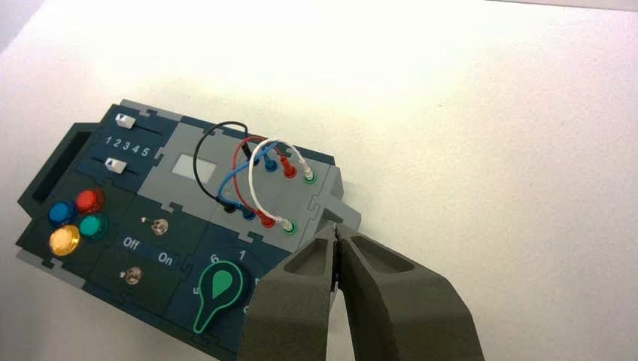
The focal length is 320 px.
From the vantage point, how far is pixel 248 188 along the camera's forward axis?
0.336 metres

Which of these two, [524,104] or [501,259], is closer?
[501,259]

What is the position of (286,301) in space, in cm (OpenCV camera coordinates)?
(-0.6, 2.7, 7.3)

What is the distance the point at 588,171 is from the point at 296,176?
34.2cm

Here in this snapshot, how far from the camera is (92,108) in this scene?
0.536 meters

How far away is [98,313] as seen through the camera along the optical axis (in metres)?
0.398

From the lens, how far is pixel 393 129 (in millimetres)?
433

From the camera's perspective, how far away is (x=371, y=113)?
1.470 feet

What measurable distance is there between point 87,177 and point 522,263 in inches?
19.81

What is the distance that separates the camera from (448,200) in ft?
1.261

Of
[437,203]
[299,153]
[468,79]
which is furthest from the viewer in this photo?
[468,79]

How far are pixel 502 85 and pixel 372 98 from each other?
0.577 ft

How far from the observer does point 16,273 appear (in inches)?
17.25

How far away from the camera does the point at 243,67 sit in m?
0.519

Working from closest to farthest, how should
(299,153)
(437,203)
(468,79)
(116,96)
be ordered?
1. (299,153)
2. (437,203)
3. (468,79)
4. (116,96)

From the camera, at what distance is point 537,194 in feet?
1.217

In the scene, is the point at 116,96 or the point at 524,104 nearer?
the point at 524,104

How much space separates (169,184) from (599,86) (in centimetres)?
54.7

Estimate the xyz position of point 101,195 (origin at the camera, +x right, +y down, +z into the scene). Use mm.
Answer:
(-240, 15, 358)

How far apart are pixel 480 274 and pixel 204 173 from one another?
12.70 inches

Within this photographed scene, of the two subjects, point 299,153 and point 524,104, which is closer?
point 299,153

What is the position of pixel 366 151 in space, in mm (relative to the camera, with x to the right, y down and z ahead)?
(70, -41, 426)

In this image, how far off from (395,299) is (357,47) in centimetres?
48.8
